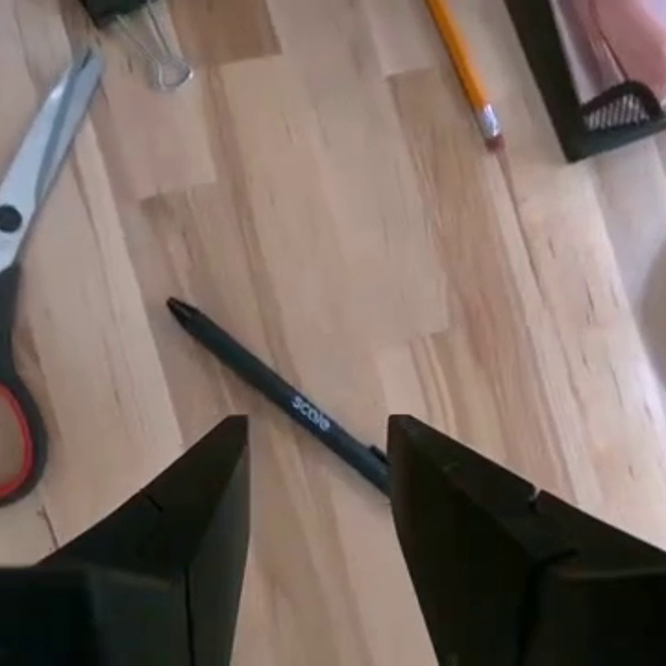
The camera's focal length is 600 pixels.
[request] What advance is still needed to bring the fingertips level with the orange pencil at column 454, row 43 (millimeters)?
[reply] 211 millimeters
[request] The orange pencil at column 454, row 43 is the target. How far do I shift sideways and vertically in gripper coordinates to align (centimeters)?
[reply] right by 7.4 centimeters, up by 8.4 centimeters
